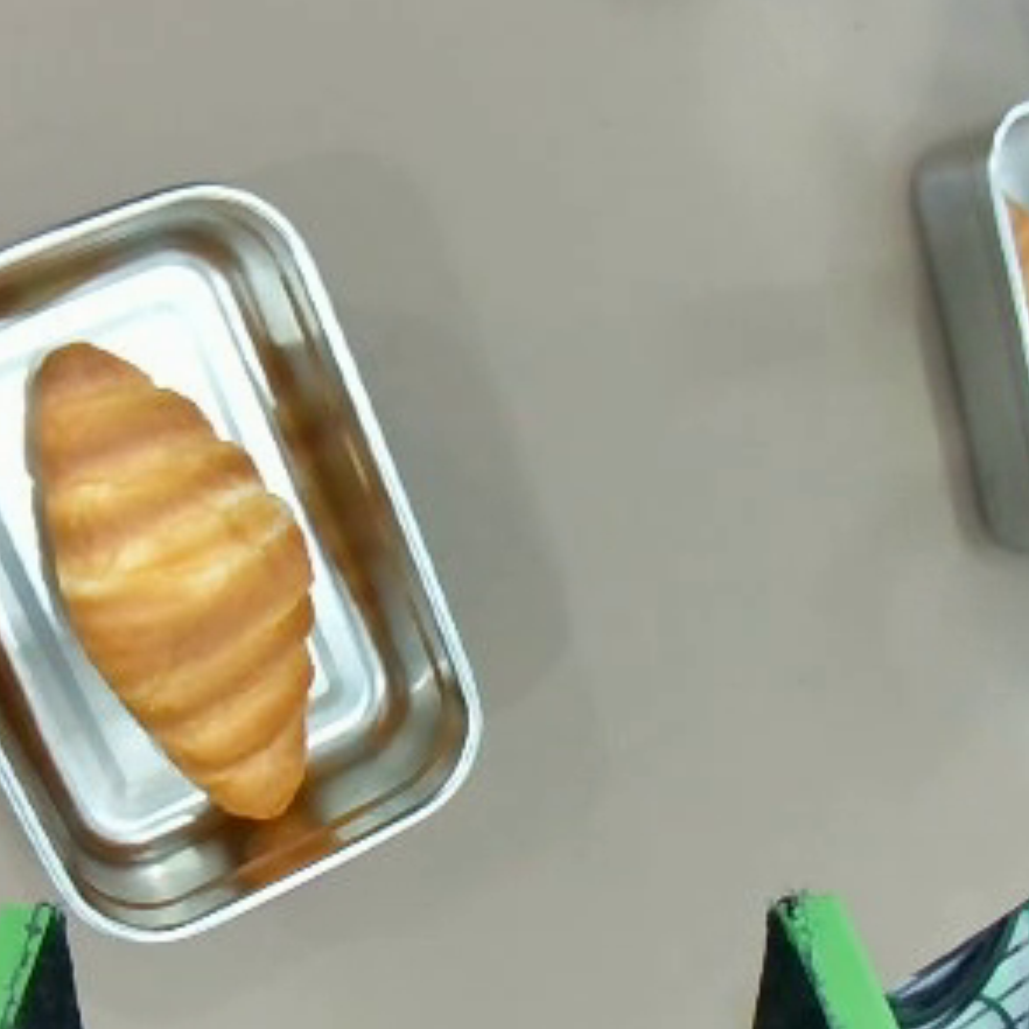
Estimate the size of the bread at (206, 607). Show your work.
Physical span ≈ 12.7 cm
Edge pixels: (33, 382), (306, 737)
Apparent span = √((306 - 33)² + (737 - 382)²) = 448 px
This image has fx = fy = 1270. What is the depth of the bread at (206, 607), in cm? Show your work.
Depth = focal length × physical span / apparent span = 1270 × 12.7 / 448 = 36.0 cm
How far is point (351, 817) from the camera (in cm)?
37.1
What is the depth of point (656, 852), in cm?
44.6
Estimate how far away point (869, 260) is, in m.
0.444
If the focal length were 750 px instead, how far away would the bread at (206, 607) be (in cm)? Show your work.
Depth = focal length × physical span / apparent span = 750 × 12.7 / 448 = 21.3 cm
